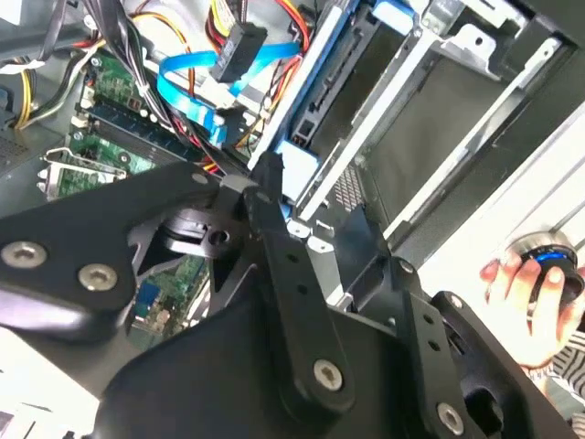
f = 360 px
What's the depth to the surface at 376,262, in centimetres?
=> 11.9 centimetres
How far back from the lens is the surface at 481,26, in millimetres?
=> 145 millimetres
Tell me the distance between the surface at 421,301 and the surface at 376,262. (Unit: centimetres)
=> 2.2 centimetres
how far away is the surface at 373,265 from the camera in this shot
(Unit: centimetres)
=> 11.9 centimetres
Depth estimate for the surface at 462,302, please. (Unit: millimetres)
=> 116 millimetres
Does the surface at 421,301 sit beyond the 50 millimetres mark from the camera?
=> yep
